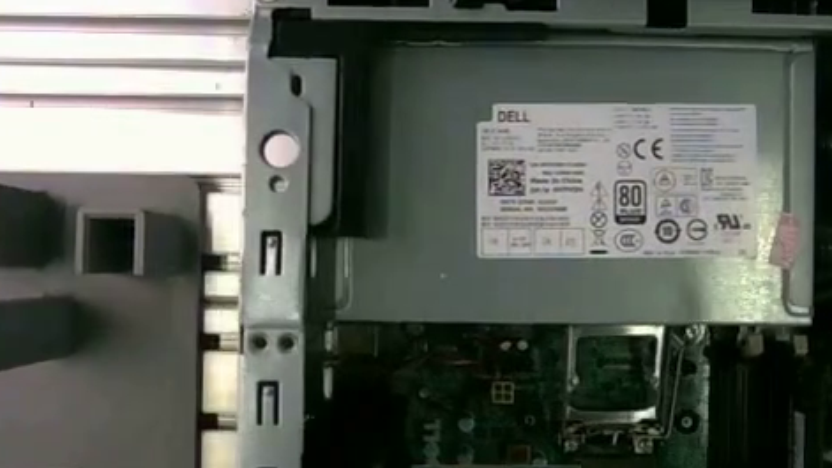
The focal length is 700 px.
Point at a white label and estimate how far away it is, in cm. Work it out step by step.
Pixel: (576, 179)
Opposite edges: (477, 181), (755, 181)
Apparent size = 755 - 477 = 278 px
Actual size ≈ 7.7 cm
Distance from the camera = focal length × actual size / apparent size = 700 × 7.7 / 278 = 19.4 cm
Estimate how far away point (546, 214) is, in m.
0.193
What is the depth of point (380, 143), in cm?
19.2
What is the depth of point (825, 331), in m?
0.326
